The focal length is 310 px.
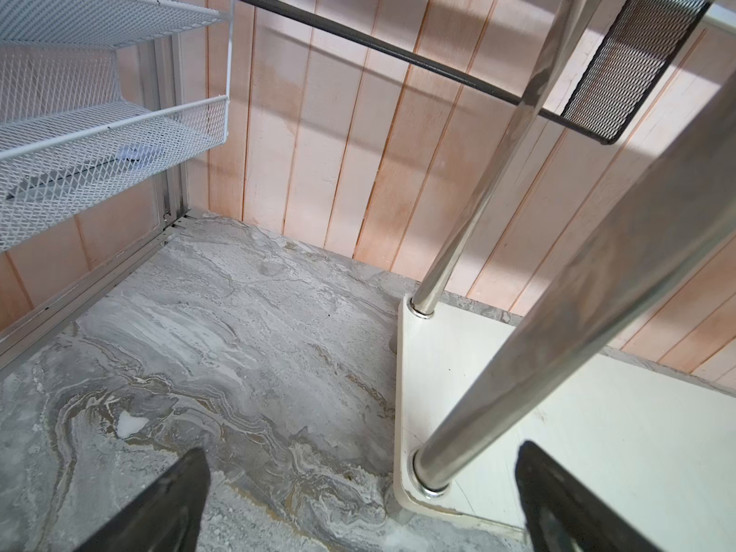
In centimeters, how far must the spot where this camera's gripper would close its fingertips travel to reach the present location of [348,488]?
18.5

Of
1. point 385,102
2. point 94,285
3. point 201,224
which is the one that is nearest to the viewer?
point 94,285

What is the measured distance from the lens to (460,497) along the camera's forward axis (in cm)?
20.1

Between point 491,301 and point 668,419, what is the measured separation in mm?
243

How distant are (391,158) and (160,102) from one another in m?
0.290

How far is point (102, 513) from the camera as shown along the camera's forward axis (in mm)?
192

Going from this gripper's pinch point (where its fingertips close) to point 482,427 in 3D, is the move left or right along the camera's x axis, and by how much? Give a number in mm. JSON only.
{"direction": "right", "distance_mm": 59}

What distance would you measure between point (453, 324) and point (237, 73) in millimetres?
389

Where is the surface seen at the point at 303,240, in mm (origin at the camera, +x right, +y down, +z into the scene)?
(-105, -52, 497)

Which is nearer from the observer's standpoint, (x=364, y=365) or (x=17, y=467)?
(x=17, y=467)

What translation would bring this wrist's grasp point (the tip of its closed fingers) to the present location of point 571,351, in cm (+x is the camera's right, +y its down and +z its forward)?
(7.9, -2.5, 2.4)

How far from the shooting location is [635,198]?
0.105 metres

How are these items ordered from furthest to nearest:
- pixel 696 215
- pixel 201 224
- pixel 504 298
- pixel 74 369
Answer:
pixel 504 298 > pixel 201 224 > pixel 74 369 > pixel 696 215

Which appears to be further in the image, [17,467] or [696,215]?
[17,467]

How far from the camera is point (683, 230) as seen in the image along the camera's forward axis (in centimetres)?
9.3

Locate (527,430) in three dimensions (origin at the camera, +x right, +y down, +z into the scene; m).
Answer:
(0.131, 0.120, 0.255)

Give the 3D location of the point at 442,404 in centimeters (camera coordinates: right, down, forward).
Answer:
(6.0, 9.8, 25.0)

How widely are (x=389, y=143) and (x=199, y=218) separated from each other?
290mm

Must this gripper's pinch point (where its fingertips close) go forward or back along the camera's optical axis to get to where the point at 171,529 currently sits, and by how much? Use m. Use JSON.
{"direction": "back", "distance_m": 0.019}

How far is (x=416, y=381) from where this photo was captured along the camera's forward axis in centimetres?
25.9

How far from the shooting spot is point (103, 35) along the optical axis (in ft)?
0.858

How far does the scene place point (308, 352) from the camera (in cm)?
32.8

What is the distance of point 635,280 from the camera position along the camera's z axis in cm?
10.3

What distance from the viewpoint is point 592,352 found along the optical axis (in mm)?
115

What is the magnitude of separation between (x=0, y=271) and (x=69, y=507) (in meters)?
0.190
